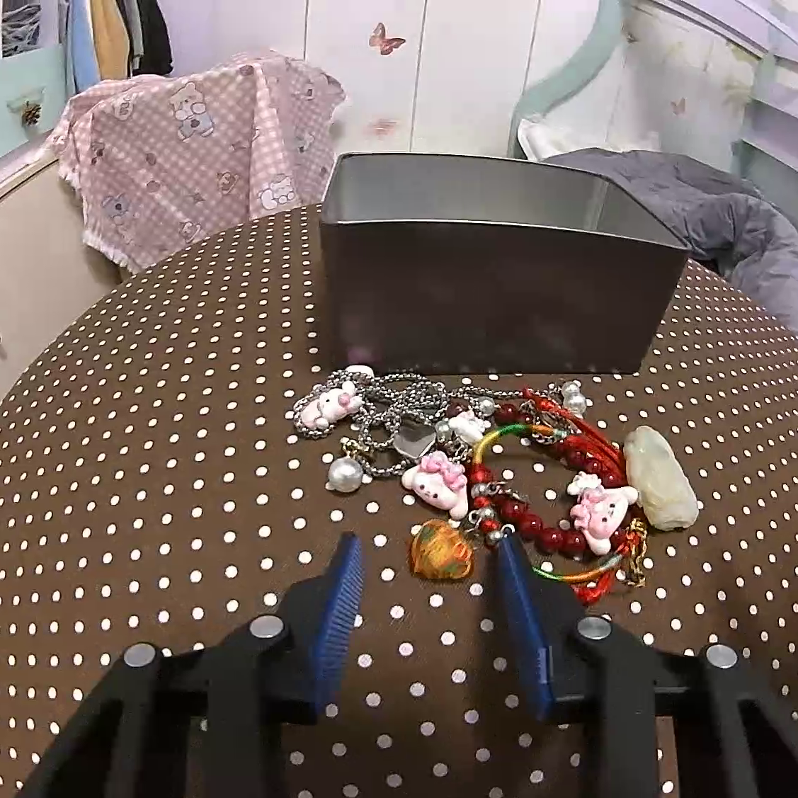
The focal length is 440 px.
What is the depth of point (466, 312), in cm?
15.6
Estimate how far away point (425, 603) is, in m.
0.12
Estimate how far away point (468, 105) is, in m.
1.24
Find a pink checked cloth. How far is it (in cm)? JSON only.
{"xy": [166, 161], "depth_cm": 64.4}
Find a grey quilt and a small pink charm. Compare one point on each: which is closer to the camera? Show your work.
Grey quilt: at (717, 212), depth ≈ 82.5 cm
Small pink charm: at (437, 481), depth ≈ 13.6 cm
Compare the depths: 13.6 < 82.5
Closer: small pink charm
